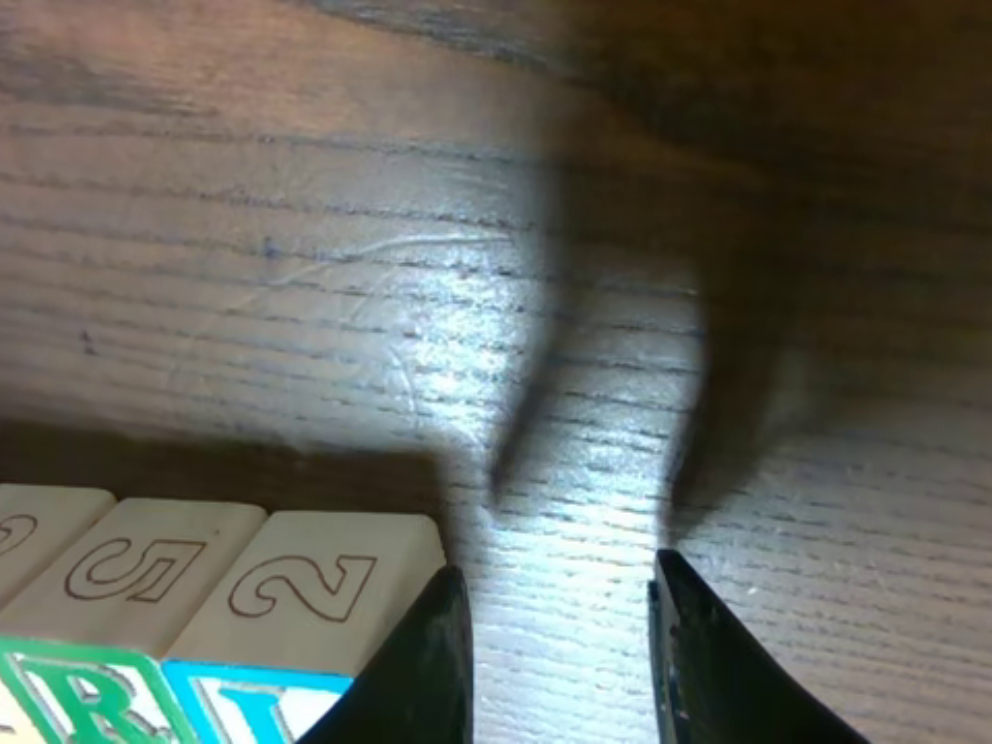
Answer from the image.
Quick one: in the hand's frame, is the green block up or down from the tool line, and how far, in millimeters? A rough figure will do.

Down by 10 millimeters

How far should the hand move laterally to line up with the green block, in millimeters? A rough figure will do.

Left by 64 millimeters

